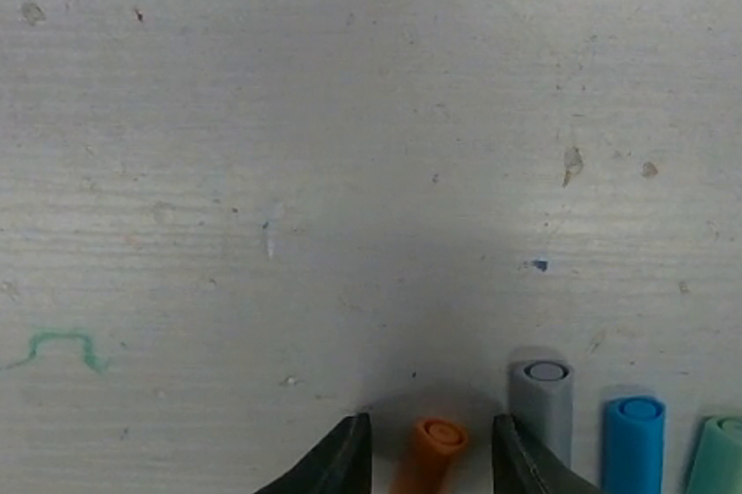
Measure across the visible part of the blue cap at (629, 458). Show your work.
Real size ≈ 1.2 cm
Edge pixels: (604, 458), (662, 460)
Size in the image = √((662 − 604)² + (460 − 458)²) = 58 px
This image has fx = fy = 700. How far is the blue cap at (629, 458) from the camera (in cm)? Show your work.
Distance = focal length × real size ÷ size in the image = 700 × 1.2 ÷ 58 = 14.5 cm
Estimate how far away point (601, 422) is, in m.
0.154
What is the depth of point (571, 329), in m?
0.144
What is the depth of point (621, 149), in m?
0.129
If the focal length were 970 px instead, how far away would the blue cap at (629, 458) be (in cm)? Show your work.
Distance = focal length × real size ÷ size in the image = 970 × 1.2 ÷ 58 = 20.1 cm
